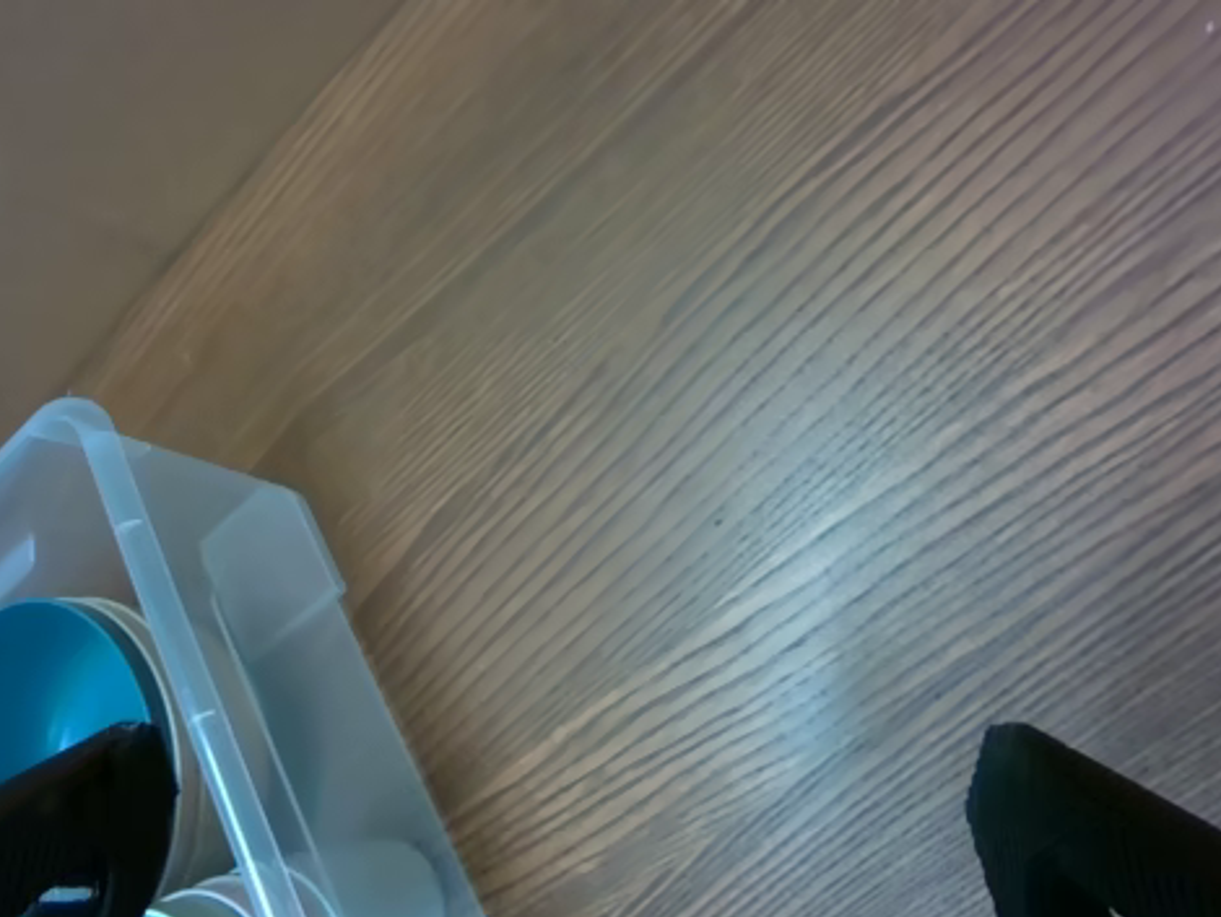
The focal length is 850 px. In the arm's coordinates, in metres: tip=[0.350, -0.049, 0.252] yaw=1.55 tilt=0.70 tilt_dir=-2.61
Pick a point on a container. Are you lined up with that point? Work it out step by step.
Container: pixel (131, 492)
Going straight down, the gripper lands at: (827, 646)
Offset right in the picture ≈ -0.244 m
Offset up in the picture ≈ 0.057 m
Picture right, in the arm's axes = (cos(yaw), sin(yaw)) = (cos(1.55), sin(1.55)) = (0.021, 1.000)
Picture up, in the arm's axes = (-sin(yaw), cos(yaw)) = (-1.000, 0.021)
Move = offset right × picture right + offset up × picture up = -0.244 × (0.021, 1.000) + 0.057 × (-1.000, 0.021) = (-0.062, -0.243) m
Target = tip + move = (0.350, -0.049) + (-0.062, -0.243) = (0.288, -0.292) m
Length of the move = √((-0.062)² + (-0.243)²) = 0.251 m
Lined up (within 0.02 m)? 0.251 ≥ 0.02, so no
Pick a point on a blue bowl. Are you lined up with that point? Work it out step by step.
Blue bowl: pixel (42, 679)
Going straight down, the gripper lands at: (827, 646)
Offset right in the picture ≈ -0.383 m
Offset up in the picture ≈ -0.027 m
Picture right, in the arm's axes = (cos(yaw), sin(yaw)) = (cos(1.55), sin(1.55)) = (0.021, 1.000)
Picture up, in the arm's axes = (-sin(yaw), cos(yaw)) = (-1.000, 0.021)
Move = offset right × picture right + offset up × picture up = -0.383 × (0.021, 1.000) + (-0.027) × (-1.000, 0.021) = (0.019, -0.384) m
Target = tip + move = (0.350, -0.049) + (0.019, -0.384) = (0.369, -0.433) m
Length of the move = √(0.019² + (-0.384)²) = 0.384 m
Lined up (within 0.02 m)? 0.384 ≥ 0.02, so no
